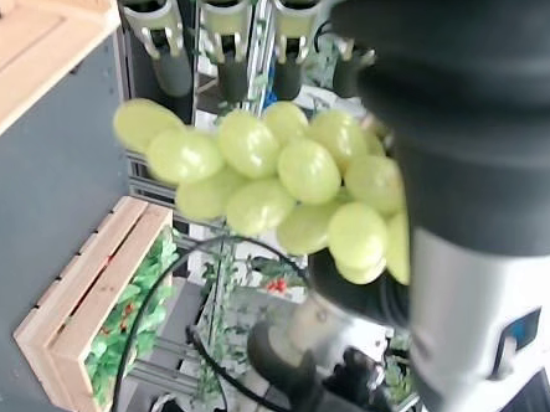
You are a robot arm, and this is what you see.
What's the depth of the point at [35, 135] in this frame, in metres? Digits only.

0.566

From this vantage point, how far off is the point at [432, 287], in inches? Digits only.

3.3

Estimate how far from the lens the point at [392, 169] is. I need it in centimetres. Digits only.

12.6

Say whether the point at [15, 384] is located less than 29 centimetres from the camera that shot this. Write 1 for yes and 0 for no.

0

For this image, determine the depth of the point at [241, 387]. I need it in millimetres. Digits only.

269

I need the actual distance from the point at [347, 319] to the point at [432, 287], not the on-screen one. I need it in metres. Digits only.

0.150

